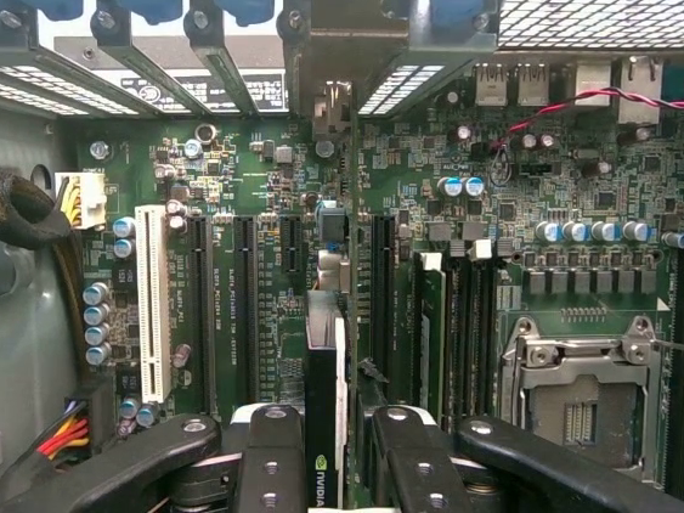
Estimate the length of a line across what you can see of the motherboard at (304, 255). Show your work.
Physical span ≈ 27.6 cm
Edges: (82, 233), (676, 292)
Span in pixels = √((676 - 82)² + (292 - 233)²) = 597 px
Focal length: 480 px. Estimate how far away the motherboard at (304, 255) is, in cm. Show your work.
Depth = focal length · physical span / span in pixels = 480 · 27.6 / 597 = 22.2 cm
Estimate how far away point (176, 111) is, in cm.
20.2
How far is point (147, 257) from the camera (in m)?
0.20
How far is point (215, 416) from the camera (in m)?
0.22
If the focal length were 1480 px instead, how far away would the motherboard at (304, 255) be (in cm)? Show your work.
Depth = focal length · physical span / span in pixels = 1480 · 27.6 / 597 = 68.4 cm
